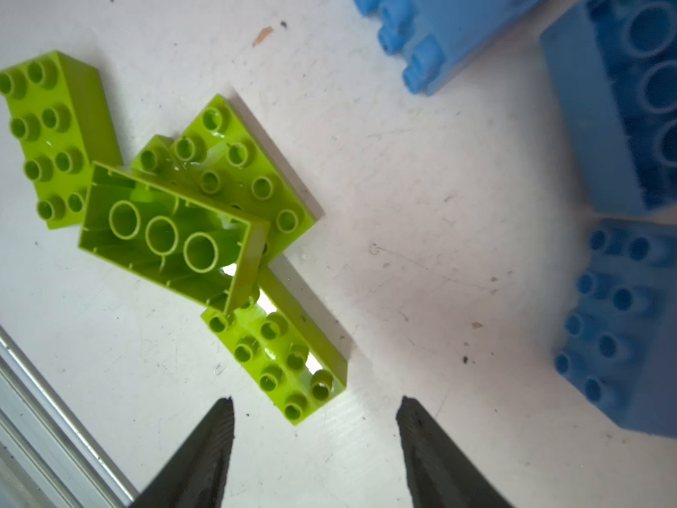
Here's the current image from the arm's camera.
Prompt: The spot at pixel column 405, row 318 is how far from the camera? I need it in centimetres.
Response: 13.4

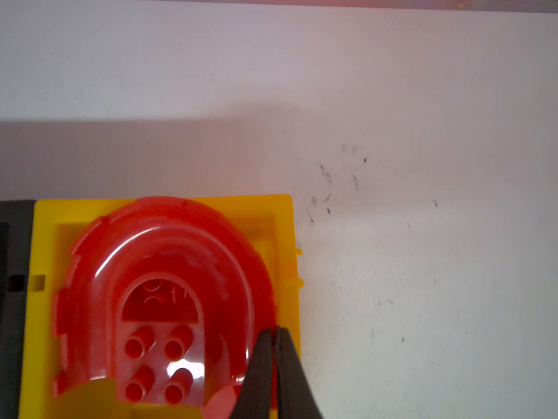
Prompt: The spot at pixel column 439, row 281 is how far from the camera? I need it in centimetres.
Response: 20.5

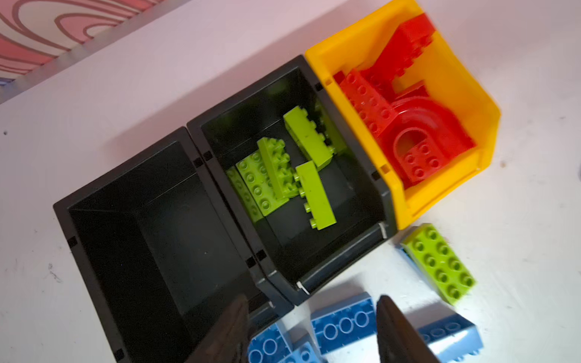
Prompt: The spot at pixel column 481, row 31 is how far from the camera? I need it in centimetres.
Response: 30.1

